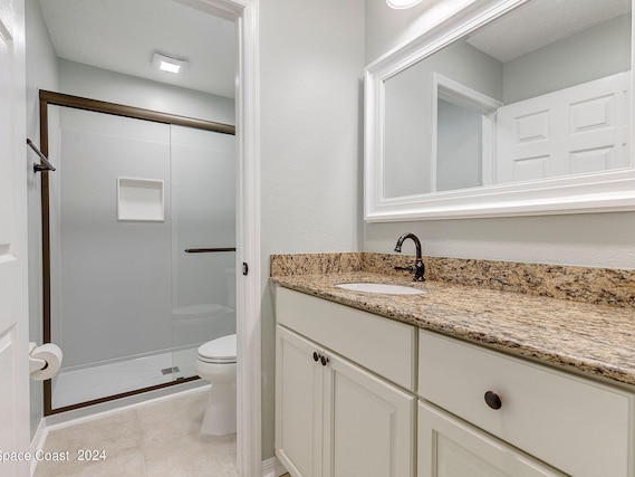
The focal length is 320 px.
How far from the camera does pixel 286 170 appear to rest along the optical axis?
1.48m

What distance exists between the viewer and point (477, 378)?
66 cm

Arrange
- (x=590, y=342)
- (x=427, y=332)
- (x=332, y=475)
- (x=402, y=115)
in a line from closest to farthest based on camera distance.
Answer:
(x=590, y=342) < (x=427, y=332) < (x=332, y=475) < (x=402, y=115)

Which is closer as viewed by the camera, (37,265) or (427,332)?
(427,332)

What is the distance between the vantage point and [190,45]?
217cm

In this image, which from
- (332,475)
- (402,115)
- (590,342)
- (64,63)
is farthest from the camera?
(64,63)

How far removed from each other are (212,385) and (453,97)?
1.87m

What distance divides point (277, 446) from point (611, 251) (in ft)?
4.60

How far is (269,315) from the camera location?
144cm

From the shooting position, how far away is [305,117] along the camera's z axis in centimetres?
154

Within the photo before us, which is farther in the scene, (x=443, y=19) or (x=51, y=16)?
(x=51, y=16)

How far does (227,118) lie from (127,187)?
106cm

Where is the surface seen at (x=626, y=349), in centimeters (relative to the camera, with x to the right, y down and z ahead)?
(51, 18, 55)

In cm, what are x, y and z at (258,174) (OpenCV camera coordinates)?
(-26, -28, 139)

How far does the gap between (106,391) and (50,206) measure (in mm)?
1285

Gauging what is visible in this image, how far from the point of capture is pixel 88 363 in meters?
2.38

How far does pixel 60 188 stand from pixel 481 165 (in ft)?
8.92

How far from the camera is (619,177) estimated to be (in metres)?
0.91

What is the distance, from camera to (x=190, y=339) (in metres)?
2.63

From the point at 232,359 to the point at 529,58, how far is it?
1833 millimetres

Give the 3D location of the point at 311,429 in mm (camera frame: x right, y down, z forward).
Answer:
(-22, 686, 1157)

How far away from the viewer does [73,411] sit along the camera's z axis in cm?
180

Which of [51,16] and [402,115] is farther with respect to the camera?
[51,16]
